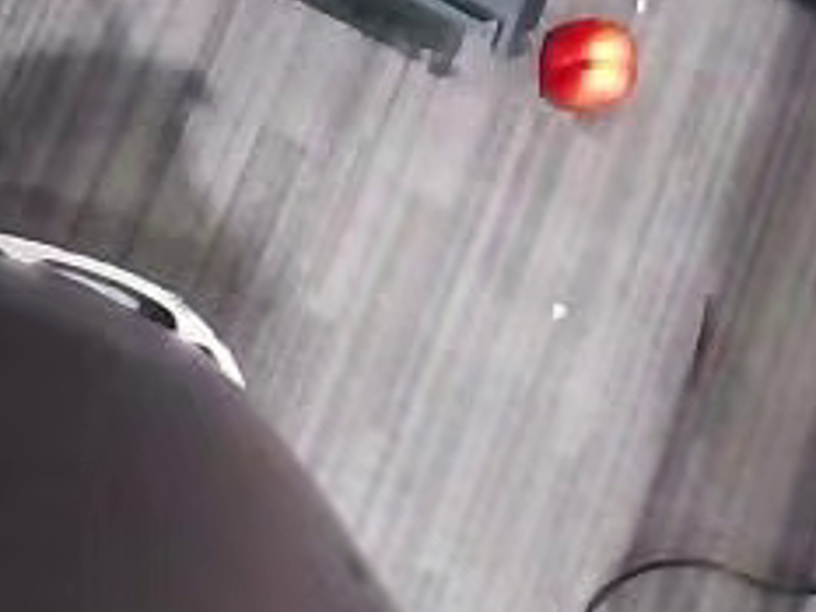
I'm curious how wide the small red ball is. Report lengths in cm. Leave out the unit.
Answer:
5.7
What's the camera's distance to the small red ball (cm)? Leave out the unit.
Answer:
65.1
